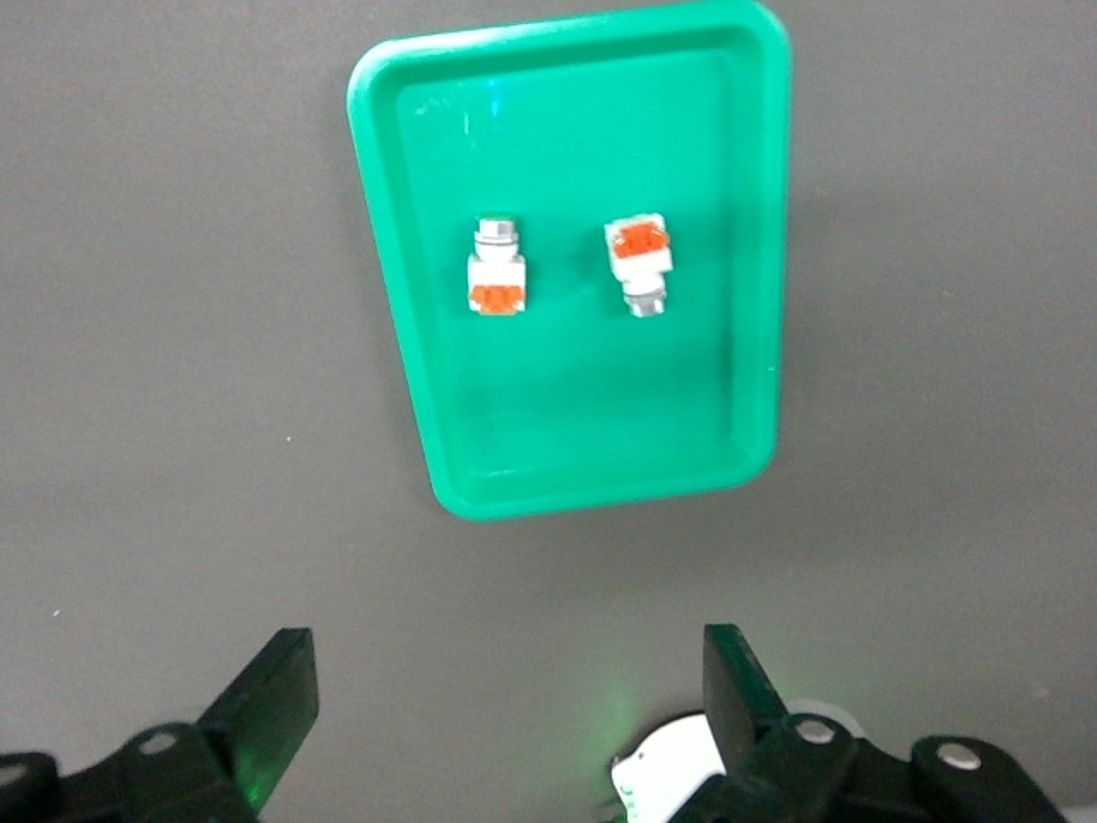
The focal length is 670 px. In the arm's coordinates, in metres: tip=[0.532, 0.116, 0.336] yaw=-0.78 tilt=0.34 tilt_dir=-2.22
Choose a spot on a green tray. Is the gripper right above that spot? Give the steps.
Green tray: pixel (429, 307)
Going straight down, the gripper lands at: (515, 309)
Offset right in the picture ≈ -0.060 m
Offset up in the picture ≈ 0.005 m
Picture right, in the arm's axes = (cos(yaw), sin(yaw)) = (cos(-0.78), sin(-0.78)) = (0.711, -0.703)
Picture up, in the arm's axes = (-sin(yaw), cos(yaw)) = (0.703, 0.711)
Move = offset right × picture right + offset up × picture up = -0.060 × (0.711, -0.703) + 0.005 × (0.703, 0.711) = (-0.039, 0.046) m
Target = tip + move = (0.532, 0.116) + (-0.039, 0.046) = (0.493, 0.162) m
Length of the move = √((-0.039)² + 0.046²) = 0.060 m
Lined up (within 0.02 m)? 0.060 ≥ 0.02, so no
